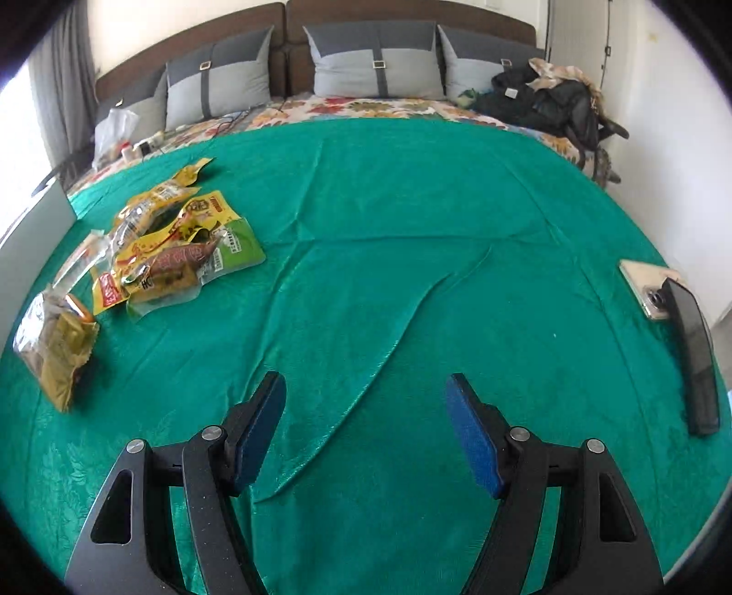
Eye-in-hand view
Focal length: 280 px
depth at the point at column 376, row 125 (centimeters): 40.9
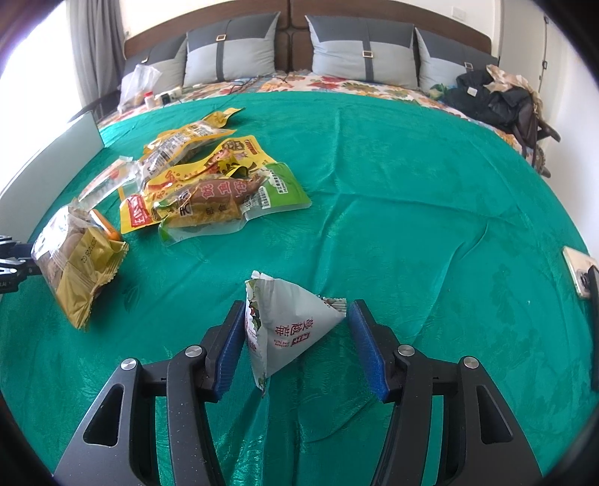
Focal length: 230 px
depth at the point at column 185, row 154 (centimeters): 21.5
